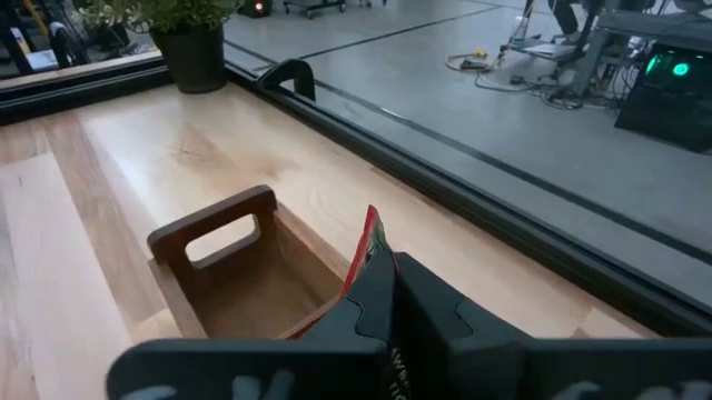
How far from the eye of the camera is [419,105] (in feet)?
8.20

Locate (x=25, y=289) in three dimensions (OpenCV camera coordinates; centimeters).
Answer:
(-21.6, 5.6, 23.2)

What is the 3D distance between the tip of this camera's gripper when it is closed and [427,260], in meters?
0.15

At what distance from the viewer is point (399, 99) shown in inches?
101.45

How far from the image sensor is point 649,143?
83.58 inches

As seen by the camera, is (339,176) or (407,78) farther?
(407,78)

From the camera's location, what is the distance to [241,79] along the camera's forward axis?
485 millimetres

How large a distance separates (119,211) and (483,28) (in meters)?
4.37

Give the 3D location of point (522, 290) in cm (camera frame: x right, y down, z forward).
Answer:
(10.6, 5.6, 23.3)

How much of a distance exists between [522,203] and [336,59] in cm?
221.3

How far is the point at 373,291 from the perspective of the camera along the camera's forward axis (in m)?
0.08

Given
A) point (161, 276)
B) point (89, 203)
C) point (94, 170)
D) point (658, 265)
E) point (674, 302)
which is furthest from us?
point (658, 265)

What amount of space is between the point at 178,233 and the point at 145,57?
1.643 feet

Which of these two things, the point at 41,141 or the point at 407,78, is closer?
the point at 41,141

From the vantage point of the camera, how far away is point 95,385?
18.5cm

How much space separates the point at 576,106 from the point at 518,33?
42.03 inches

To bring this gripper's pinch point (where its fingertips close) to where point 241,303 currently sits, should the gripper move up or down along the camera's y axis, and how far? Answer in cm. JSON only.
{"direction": "down", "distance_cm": 4.3}

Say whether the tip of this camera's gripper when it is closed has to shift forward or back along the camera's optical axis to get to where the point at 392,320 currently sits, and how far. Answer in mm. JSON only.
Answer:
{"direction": "back", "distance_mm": 40}

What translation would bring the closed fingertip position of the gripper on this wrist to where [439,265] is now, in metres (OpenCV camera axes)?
(0.046, 0.024, 0.141)

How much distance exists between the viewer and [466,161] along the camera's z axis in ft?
6.42

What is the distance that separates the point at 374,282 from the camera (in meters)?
0.08

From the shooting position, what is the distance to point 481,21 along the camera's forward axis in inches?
160.52

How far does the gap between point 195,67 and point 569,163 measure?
2.03 metres

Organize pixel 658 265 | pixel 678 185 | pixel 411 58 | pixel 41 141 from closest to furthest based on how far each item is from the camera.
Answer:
1. pixel 41 141
2. pixel 658 265
3. pixel 678 185
4. pixel 411 58

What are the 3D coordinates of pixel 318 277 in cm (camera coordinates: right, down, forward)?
(-2.2, 4.2, 20.5)

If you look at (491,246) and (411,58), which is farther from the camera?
(411,58)

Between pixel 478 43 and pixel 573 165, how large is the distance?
2.10m
